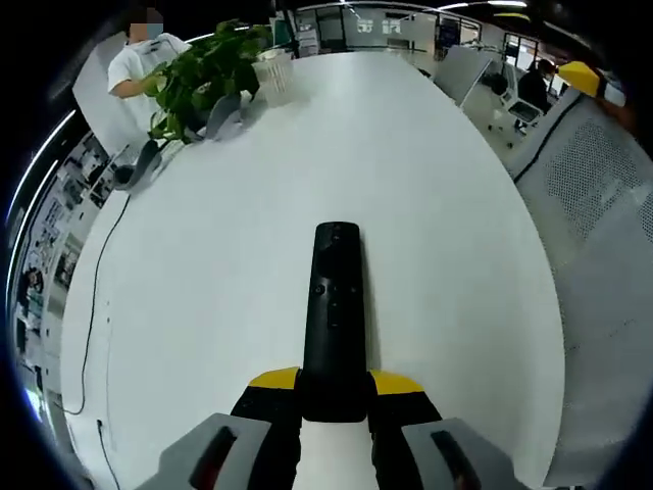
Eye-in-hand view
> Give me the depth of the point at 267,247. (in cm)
20.1
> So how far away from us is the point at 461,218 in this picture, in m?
0.188
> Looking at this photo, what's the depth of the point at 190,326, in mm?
172
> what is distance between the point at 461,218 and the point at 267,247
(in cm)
19.5
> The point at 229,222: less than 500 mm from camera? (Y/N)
Y
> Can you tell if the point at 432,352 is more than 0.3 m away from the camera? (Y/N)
N
